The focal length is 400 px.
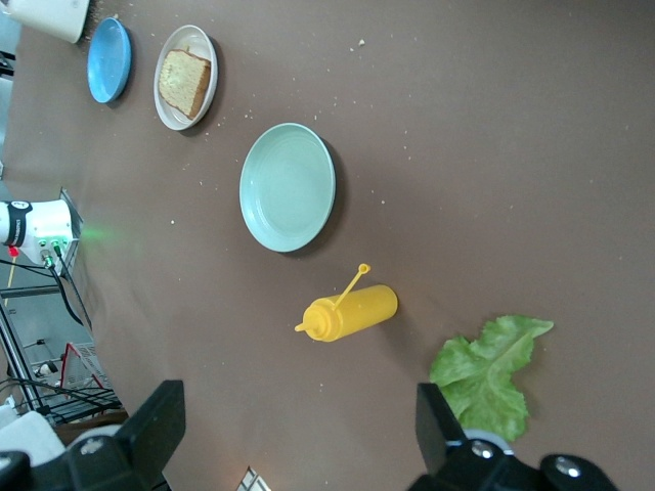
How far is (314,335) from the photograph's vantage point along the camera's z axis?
16.78 inches

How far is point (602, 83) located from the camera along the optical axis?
15.26 inches

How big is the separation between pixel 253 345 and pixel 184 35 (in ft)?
2.01

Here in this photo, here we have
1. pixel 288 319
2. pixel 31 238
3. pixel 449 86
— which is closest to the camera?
pixel 449 86

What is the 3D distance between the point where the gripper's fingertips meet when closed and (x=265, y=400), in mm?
568

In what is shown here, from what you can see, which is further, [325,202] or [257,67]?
[257,67]

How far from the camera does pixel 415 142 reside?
50.8cm

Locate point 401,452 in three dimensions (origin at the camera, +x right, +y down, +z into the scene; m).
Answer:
(0.096, 0.276, 0.529)

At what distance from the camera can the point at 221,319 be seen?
75.0 cm

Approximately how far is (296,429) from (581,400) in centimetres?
41.8

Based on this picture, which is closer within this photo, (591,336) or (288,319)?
(591,336)

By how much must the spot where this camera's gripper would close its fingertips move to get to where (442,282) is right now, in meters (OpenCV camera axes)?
(0.150, -0.016, 0.327)

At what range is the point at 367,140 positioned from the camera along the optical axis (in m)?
0.55

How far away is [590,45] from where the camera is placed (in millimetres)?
394

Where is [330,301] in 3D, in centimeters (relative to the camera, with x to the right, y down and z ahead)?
(0.0, 5.8, 42.8)

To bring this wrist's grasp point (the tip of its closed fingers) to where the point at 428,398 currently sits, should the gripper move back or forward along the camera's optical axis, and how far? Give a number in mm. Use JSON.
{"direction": "back", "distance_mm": 30}

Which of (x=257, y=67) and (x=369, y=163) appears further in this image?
(x=257, y=67)

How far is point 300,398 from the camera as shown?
25.04 inches

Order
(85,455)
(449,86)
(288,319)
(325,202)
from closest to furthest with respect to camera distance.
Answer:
(85,455) → (449,86) → (325,202) → (288,319)

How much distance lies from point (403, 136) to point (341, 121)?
0.349 ft

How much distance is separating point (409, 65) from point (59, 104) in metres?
1.18

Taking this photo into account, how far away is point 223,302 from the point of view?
29.34 inches

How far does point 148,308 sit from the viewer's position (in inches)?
35.70

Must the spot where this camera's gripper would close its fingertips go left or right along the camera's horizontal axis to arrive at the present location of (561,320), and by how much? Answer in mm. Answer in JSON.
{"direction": "right", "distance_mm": 254}

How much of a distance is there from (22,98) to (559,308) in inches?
69.61

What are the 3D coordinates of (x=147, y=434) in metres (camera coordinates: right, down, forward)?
(-0.055, 0.057, 0.119)

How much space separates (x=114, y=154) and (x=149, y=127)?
7.09 inches
